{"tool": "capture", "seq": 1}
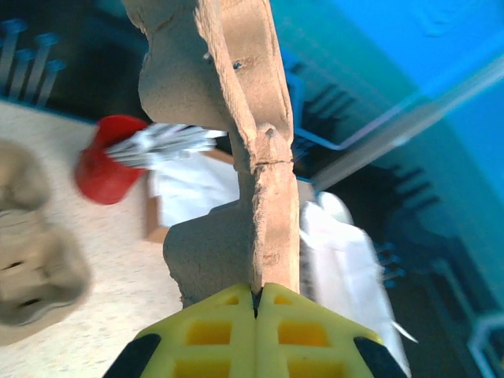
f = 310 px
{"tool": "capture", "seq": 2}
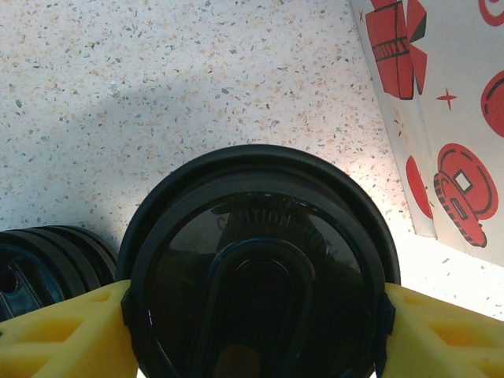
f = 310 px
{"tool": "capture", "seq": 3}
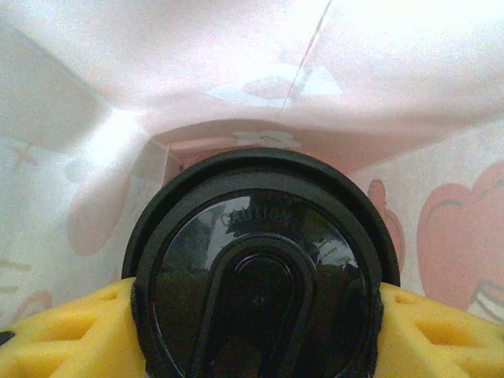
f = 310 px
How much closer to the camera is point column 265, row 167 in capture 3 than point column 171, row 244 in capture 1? 0.044m
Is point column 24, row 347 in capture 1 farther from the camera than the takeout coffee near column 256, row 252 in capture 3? Yes
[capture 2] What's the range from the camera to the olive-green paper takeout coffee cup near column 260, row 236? Roughly 0.084m
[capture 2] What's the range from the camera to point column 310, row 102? Roughly 0.200m
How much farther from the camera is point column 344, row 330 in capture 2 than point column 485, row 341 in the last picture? 0.024m
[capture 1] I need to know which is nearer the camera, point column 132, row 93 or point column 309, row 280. Point column 309, row 280
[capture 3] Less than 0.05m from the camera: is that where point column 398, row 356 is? No
